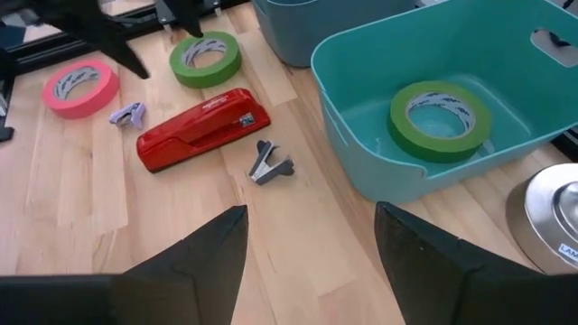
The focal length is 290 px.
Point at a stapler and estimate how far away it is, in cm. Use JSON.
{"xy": [229, 116], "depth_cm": 38.5}
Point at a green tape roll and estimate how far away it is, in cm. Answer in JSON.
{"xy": [434, 149], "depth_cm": 34.5}
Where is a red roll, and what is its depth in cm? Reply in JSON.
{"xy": [87, 70], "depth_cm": 51.8}
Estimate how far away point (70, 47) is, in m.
0.567
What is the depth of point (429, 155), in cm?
35.4
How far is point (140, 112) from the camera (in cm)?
45.5
